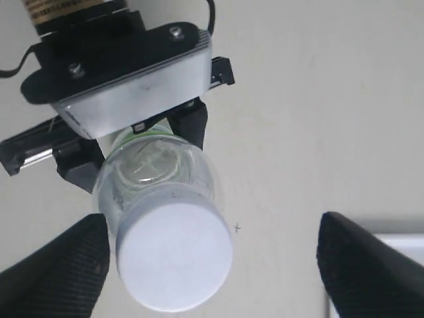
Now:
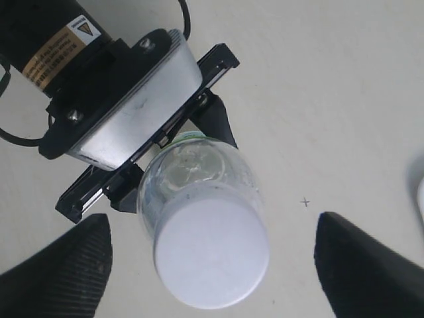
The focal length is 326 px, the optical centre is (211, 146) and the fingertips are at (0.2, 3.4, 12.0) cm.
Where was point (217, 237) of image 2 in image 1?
[186, 243]
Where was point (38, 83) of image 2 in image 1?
[36, 15]
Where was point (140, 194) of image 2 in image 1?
[103, 175]
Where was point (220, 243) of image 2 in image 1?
[188, 249]
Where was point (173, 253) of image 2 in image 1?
[139, 248]
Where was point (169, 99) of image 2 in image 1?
[174, 92]
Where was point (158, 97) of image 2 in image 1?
[165, 86]
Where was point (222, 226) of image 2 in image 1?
[195, 233]
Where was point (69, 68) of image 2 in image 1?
[76, 16]
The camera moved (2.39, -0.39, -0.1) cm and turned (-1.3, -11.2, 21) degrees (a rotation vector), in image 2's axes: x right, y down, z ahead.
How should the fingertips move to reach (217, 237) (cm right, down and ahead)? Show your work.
Same point in image 1: (186, 243)
Lens distortion: small
With the camera's turn undone = (186, 243) rotated by (1.3, 11.2, -21) degrees = (284, 227)
Shift in x = 284 - 217 = 67 px
Pixels from centre = 284 - 211 = 73 px
Depth = (focal length * move right - pixels from centre * move ahead) / shift = (326 * 2.39 - 73 * (-0.1)) / 67 = (779.14 - (-7.3)) / 67 = 786.44 / 67 = 11.7 cm
Right of the camera = (x - centre x) * depth / focal length = (217 - 211) * 11.7 / 326 = 0.2 cm
Down from the camera = (y - centre y) * depth / focal length = (237 - 146) * 11.7 / 326 = 3.3 cm
Offset = (right, down, depth) - fingertips = (0.2, 3.3, 11.7) - (0.2, 3.4, 12.0) = (0.0, -0.1, -0.3) cm
Between the fingers? yes
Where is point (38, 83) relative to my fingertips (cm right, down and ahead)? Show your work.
Same point in image 1: (36, 15)
Lens distortion: small
With the camera's turn undone = (36, 15) rotated by (1.3, 11.2, -21) degrees = (77, 73)
Shift in x = 77 - 38 = 39 px
Pixels from centre = 77 - 211 = -134 px
Depth = (focal length * move right - pixels from centre * move ahead) / shift = (326 * 2.39 - (-134) * (-0.1)) / 39 = (779.14 - 13.4) / 39 = 765.74 / 39 = 19.6 cm
Right of the camera = (x - centre x) * depth / focal length = (38 - 211) * 19.6 / 326 = -10.4 cm
Down from the camera = (y - centre y) * depth / focal length = (83 - 146) * 19.6 / 326 = -3.8 cm
Offset = (right, down, depth) - fingertips = (-10.4, -3.8, 19.6) - (0.2, 3.4, 12.0) = (-10.6, -7.2, 7.6) cm
Between the fingers? no
